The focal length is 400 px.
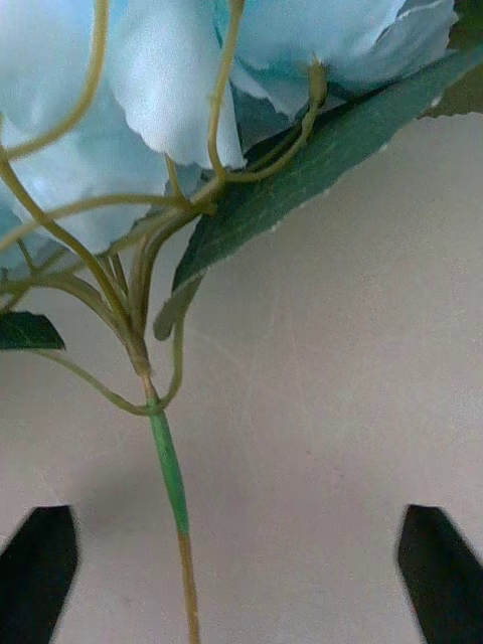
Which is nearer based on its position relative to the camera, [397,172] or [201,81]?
[201,81]

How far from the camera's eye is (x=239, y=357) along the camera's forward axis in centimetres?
12.1

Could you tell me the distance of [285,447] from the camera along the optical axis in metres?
0.120

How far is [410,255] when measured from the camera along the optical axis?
128mm

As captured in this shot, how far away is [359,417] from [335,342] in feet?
0.079

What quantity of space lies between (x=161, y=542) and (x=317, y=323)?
8.0cm

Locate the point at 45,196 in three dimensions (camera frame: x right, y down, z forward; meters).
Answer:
(-0.041, -0.027, 0.083)

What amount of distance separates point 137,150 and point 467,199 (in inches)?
4.30

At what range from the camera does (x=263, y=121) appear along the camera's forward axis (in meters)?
0.116

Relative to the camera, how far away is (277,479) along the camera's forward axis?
119 mm

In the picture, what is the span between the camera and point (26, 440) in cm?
11.5

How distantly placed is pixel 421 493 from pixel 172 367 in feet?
0.281

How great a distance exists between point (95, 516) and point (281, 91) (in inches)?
4.95

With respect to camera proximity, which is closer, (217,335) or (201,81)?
(201,81)

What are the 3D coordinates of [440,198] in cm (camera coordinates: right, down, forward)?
(6.7, -4.1, 13.0)

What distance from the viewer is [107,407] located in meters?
0.118

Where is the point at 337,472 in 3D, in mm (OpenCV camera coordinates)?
(30, 46, 120)

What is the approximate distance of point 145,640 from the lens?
0.112 metres

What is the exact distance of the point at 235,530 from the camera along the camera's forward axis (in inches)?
4.58

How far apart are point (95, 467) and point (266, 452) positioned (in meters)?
0.051

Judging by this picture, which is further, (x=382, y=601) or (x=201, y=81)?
(x=382, y=601)
